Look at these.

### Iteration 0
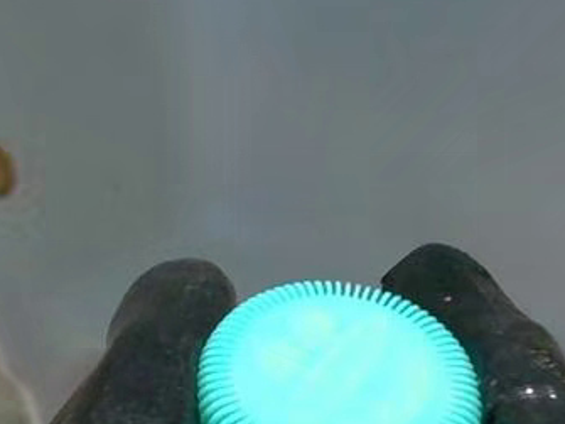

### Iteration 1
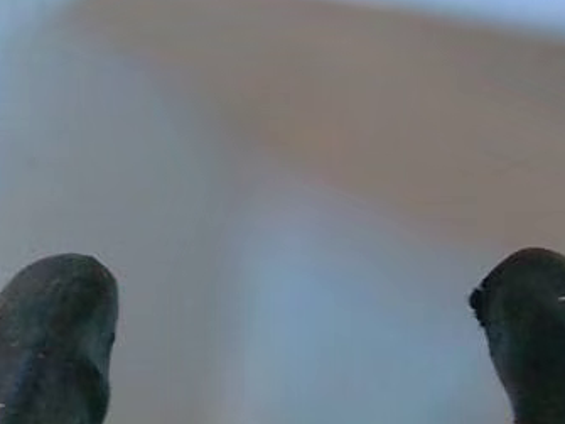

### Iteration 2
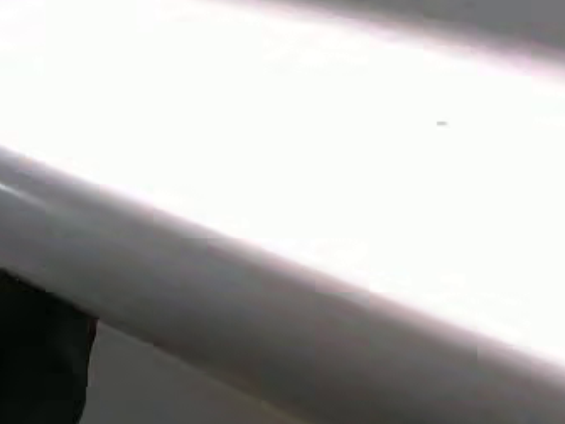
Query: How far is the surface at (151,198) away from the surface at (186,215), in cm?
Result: 0.4cm.
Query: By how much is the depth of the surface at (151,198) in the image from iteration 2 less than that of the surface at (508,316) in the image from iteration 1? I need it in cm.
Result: 2.5cm.
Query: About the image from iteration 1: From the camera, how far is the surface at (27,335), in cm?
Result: 7.1cm.
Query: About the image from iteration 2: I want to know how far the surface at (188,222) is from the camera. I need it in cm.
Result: 6.6cm.
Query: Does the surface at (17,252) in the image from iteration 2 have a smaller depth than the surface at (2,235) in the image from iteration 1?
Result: Yes.
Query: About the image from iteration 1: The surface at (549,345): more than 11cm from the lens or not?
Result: No.
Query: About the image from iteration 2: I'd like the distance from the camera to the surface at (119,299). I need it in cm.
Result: 6.8cm.
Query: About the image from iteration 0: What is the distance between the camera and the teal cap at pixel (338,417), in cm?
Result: 6.3cm.
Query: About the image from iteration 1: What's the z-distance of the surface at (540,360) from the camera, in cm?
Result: 8.4cm.
